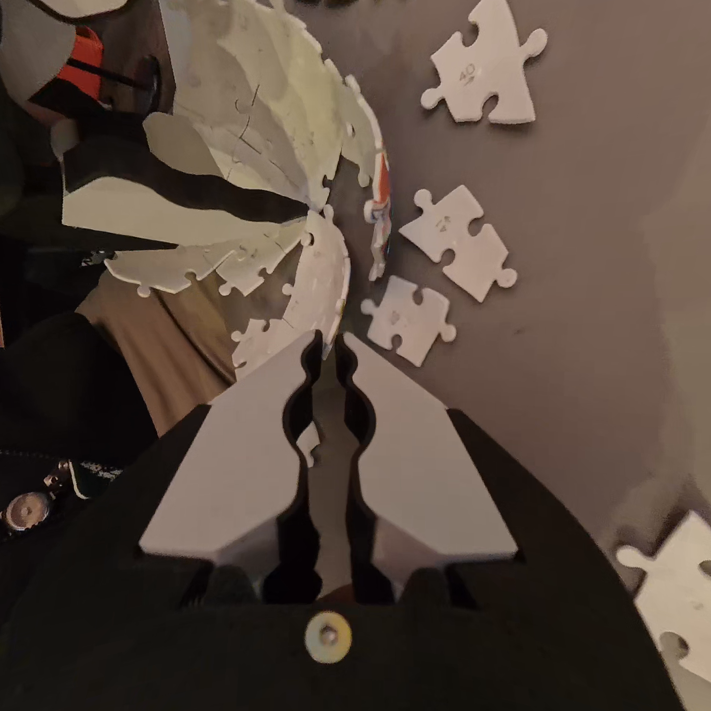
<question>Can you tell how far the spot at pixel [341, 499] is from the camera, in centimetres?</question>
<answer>18.2 centimetres</answer>
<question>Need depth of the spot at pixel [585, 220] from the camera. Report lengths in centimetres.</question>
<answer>11.2 centimetres</answer>
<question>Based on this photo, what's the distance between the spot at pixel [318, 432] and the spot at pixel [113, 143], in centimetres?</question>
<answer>13.9 centimetres</answer>
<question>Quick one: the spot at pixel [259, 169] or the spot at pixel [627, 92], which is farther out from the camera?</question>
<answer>the spot at pixel [259, 169]</answer>
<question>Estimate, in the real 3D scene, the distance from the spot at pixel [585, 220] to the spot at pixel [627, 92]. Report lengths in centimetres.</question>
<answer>3.0 centimetres</answer>
